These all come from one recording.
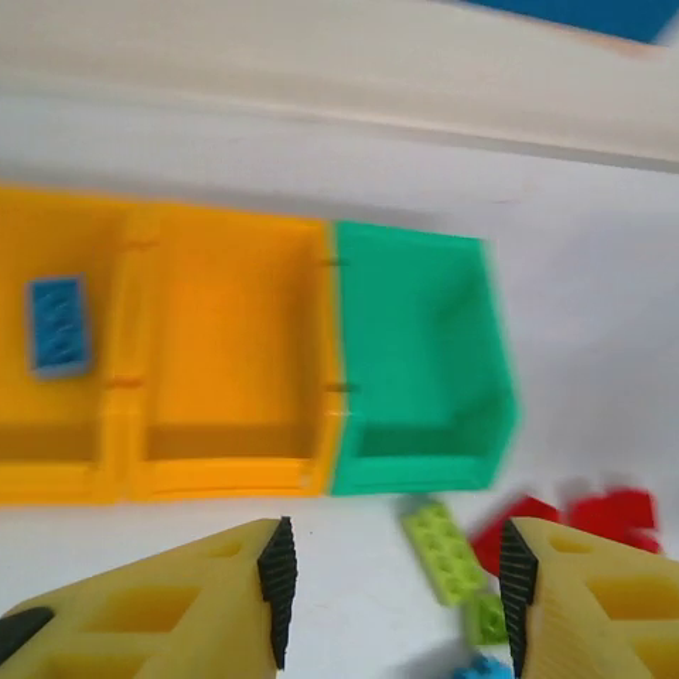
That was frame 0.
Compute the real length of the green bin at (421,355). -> The actual length of the green bin at (421,355) is close to 185 millimetres.
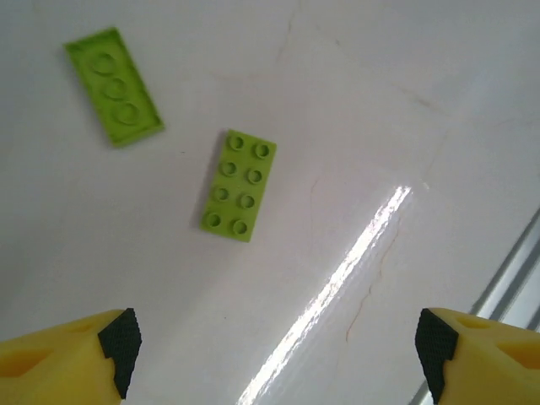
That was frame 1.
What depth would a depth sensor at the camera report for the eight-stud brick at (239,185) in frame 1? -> The image puts the eight-stud brick at (239,185) in frame 1 at a depth of 200 millimetres.
